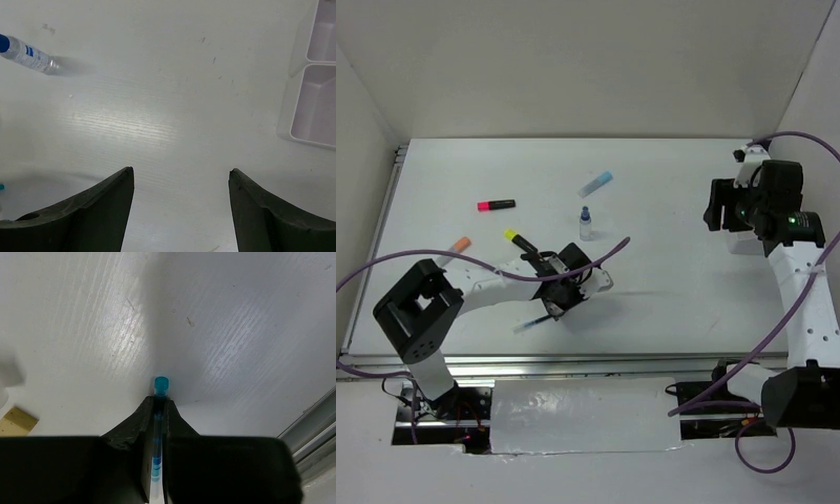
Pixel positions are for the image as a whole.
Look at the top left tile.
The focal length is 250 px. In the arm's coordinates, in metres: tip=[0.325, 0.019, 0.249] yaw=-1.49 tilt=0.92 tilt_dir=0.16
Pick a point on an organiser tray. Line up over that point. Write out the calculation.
Organiser tray: at (335, 87)
Going straight down, the gripper lands at: (203, 159)
Offset right in the picture: about 0.170 m
Offset up in the picture: about 0.095 m
Picture right, in the arm's axes = (cos(yaw), sin(yaw)) = (cos(-1.49), sin(-1.49)) = (0.081, -0.997)
Picture up, in the arm's axes = (-sin(yaw), cos(yaw)) = (0.997, 0.081)
Move = offset right * picture right + offset up * picture up = 0.170 * (0.081, -0.997) + 0.095 * (0.997, 0.081) = (0.108, -0.162) m
Goal = tip + move = (0.325, 0.019) + (0.108, -0.162) = (0.433, -0.143) m
Distance to move = sqrt(0.108^2 + (-0.162)^2) = 0.195 m
Lined up already (within 0.02 m)? 0.195 >= 0.02, so no
